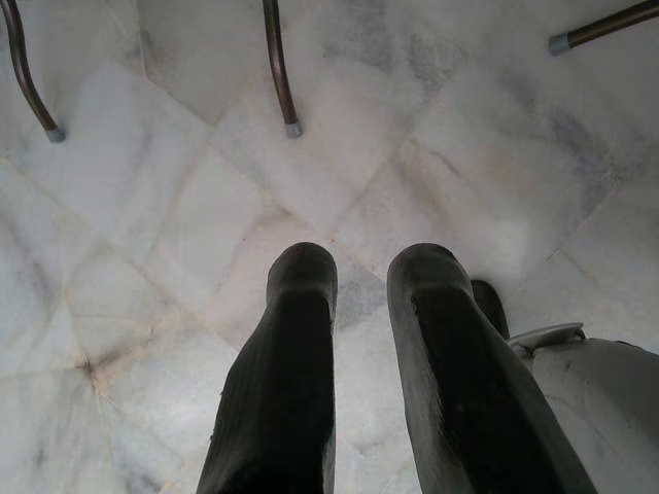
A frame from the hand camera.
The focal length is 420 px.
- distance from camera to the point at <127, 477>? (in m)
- 0.686 m
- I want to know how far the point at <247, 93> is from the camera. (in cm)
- 63.2 cm
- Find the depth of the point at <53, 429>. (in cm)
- 71.2 cm
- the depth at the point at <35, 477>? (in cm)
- 72.0 cm
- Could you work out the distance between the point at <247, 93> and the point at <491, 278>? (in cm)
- 44.7 cm
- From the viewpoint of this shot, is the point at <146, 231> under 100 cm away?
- Yes
